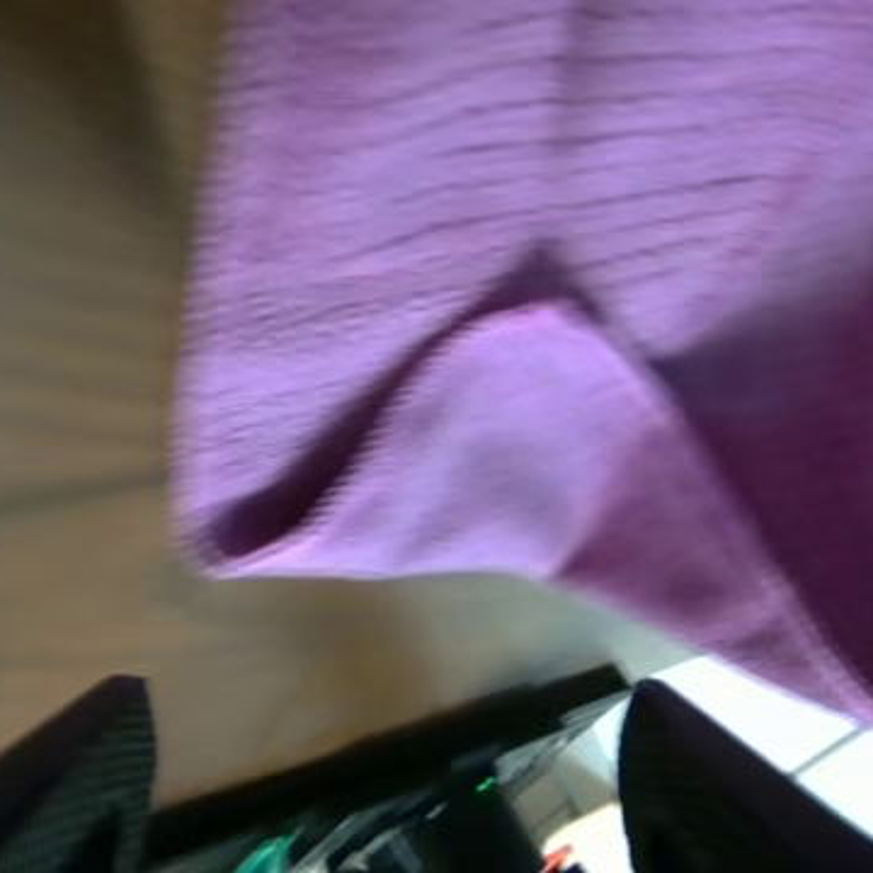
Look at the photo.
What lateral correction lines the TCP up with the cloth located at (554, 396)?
right: 4.2 cm

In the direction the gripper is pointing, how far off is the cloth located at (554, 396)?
roughly 10.3 cm

